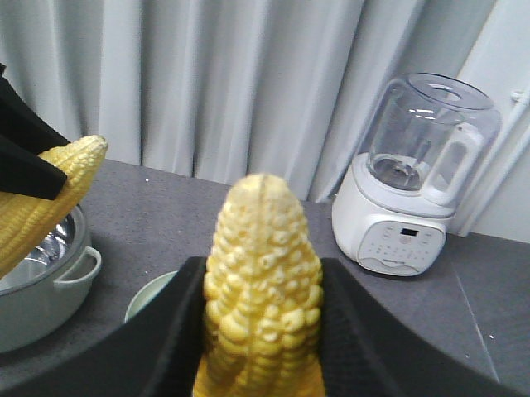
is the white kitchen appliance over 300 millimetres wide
No
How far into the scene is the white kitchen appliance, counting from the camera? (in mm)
696 millimetres
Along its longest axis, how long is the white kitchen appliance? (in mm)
377 millimetres
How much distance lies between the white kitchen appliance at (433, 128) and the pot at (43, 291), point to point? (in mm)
634 millimetres
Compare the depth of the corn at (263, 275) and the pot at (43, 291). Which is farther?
The pot
